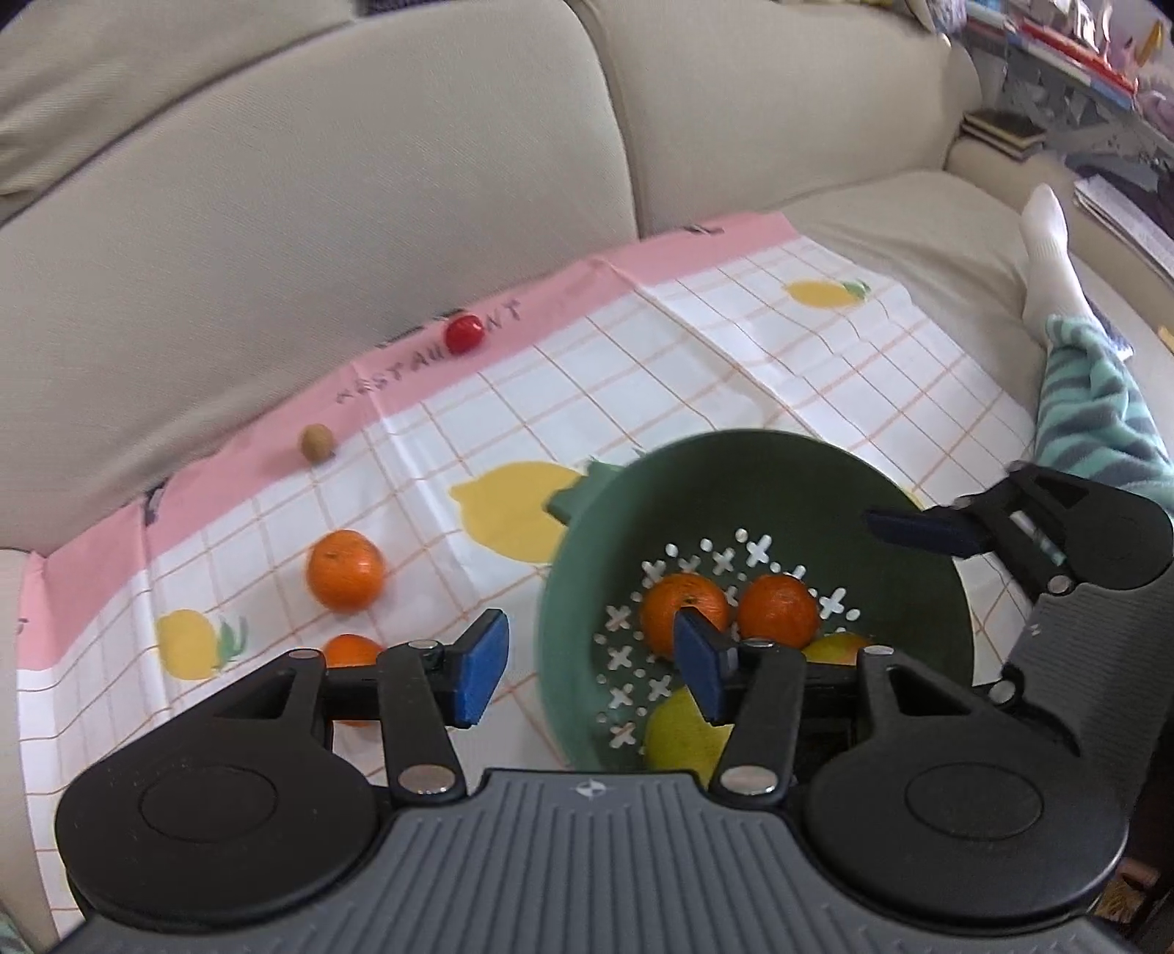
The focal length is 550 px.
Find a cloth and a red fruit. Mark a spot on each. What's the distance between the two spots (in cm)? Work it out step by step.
Cloth: at (661, 353), depth ≈ 39.5 cm
Red fruit: at (463, 335), depth ≈ 40.5 cm
Offset across the image ≈ 15.2 cm
Depth offset = 40.5 - 39.5 = 1.0 cm
Distance = √(offset across the image² + depth offset²) = √(15.2² + 1.0²) = 15.2 cm
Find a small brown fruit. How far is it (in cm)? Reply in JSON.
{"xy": [318, 442], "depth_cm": 34.8}
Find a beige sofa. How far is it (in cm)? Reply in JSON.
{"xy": [294, 184], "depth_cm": 34.7}
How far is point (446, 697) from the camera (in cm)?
9.2
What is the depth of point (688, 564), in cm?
30.0
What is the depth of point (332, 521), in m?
0.328
